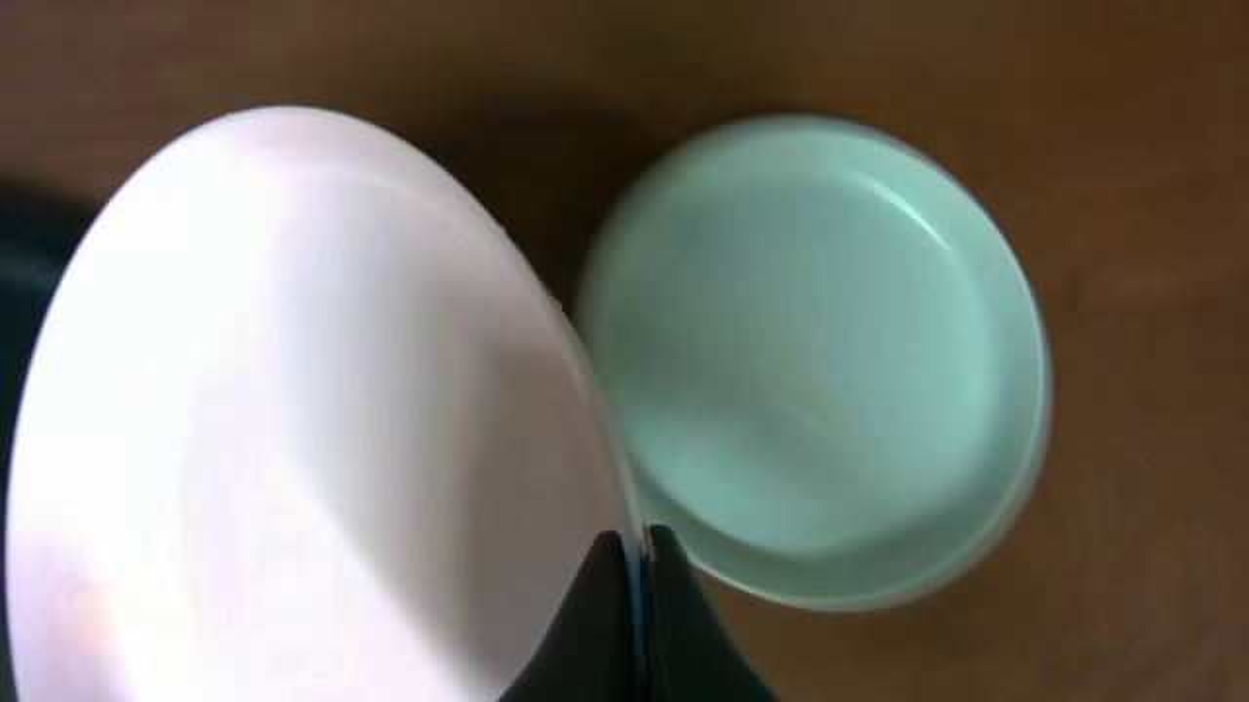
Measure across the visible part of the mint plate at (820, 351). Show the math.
Real size: about 19.6 cm
Opposite edges: (738, 123), (911, 598)
Size in the image = sqrt((911 - 738)^2 + (598 - 123)^2) = 506 px
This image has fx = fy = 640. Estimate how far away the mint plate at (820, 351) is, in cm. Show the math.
Depth = focal length * real size / size in the image = 640 * 19.6 / 506 = 24.8 cm
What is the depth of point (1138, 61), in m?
0.306
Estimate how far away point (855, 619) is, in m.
0.248
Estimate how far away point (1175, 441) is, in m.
0.274
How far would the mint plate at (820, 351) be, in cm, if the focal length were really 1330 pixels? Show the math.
Depth = focal length * real size / size in the image = 1330 * 19.6 / 506 = 51.5 cm
